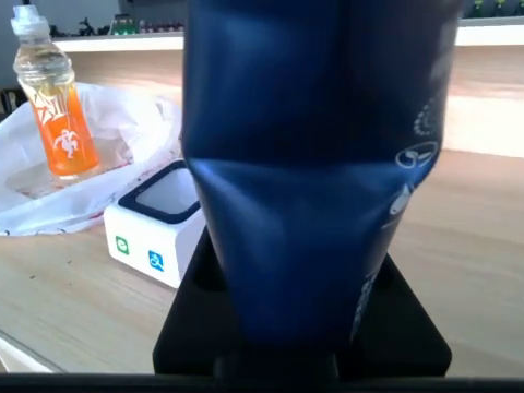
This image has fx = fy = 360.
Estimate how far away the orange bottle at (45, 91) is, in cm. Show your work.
Real size ≈ 5.9 cm
Edges: (29, 97), (73, 81)
Size in pixels = √((73 - 29)² + (97 - 81)²) = 47 px
Depth = focal length × real size / size in pixels = 360 × 5.9 / 47 = 45.2 cm
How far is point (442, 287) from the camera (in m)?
0.301
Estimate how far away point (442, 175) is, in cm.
47.1
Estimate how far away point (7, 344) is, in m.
0.284
